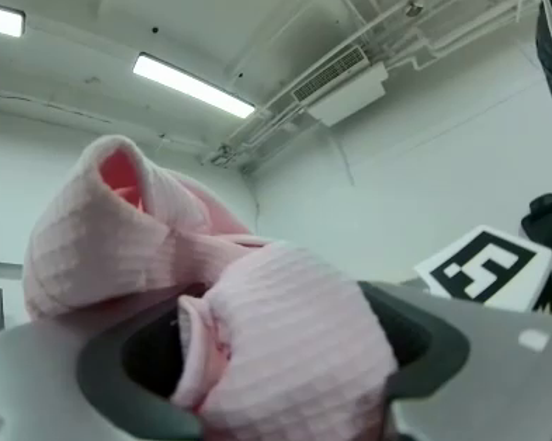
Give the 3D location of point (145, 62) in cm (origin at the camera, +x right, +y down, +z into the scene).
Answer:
(-98.7, -112.5, 114.1)

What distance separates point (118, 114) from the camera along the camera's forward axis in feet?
6.125

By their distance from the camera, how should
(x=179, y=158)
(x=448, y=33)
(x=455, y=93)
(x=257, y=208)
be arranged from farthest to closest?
(x=257, y=208)
(x=179, y=158)
(x=455, y=93)
(x=448, y=33)

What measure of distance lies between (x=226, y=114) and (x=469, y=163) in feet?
9.689

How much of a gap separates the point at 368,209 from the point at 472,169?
122.1 centimetres

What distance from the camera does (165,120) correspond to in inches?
90.67

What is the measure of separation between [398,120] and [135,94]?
3113 millimetres

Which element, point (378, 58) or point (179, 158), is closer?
point (378, 58)

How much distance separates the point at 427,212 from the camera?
1.976 meters

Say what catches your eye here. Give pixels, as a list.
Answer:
- waffle-knit cloth [294,360]

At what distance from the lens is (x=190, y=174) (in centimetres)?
292.5

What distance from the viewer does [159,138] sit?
239.0cm

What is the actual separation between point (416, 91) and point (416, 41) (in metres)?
0.675

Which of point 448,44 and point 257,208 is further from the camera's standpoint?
point 257,208

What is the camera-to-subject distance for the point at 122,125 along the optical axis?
80.19 inches

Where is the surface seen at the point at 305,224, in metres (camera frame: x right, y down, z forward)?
(0.415, 0.054, 2.992)

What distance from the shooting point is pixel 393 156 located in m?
2.192

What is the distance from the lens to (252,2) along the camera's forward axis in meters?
1.274
